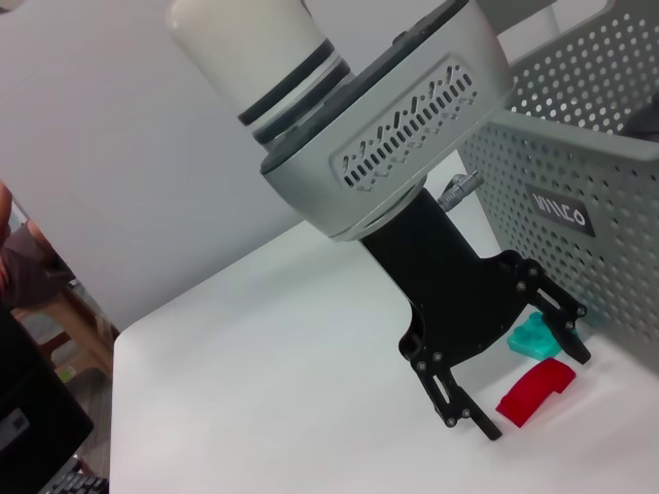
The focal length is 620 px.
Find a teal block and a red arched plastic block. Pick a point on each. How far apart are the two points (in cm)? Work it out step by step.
Teal block: at (531, 340), depth ≈ 39.8 cm
Red arched plastic block: at (550, 376), depth ≈ 36.5 cm
Gap in the image plane ≈ 1.6 cm
Depth gap = 39.8 − 36.5 = 3.3 cm
Total distance = √(gap in the image plane² + depth gap²) = √(1.6² + 3.3²) = 3.7 cm
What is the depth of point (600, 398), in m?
0.35
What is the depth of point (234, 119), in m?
0.71
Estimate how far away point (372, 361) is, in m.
0.47
